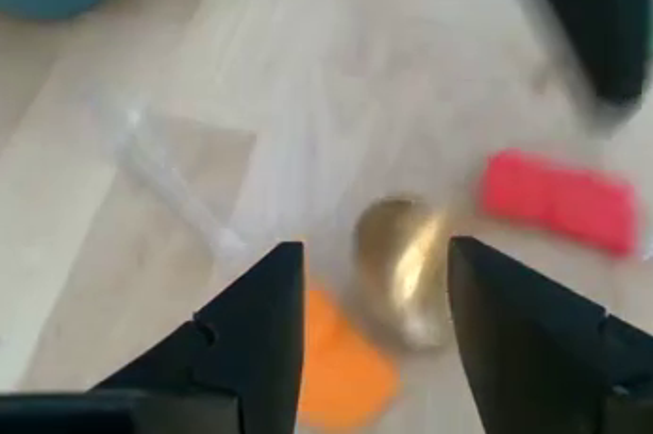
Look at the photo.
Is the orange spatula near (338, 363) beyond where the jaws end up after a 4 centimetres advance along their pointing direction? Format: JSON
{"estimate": true}
